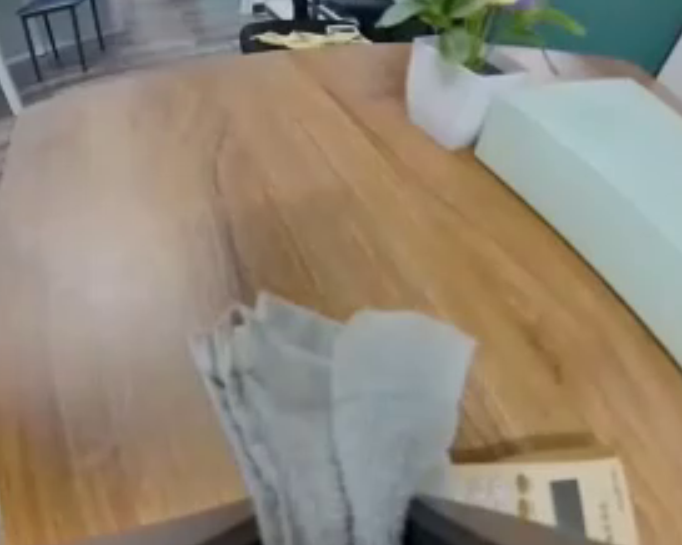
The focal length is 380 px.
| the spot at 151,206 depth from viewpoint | 0.214 m |
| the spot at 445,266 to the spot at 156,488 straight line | 0.183 m |
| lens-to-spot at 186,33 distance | 1.947 m |
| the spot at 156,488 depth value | 0.127 m |
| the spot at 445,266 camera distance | 0.213 m |
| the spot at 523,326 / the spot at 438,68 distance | 0.192 m |
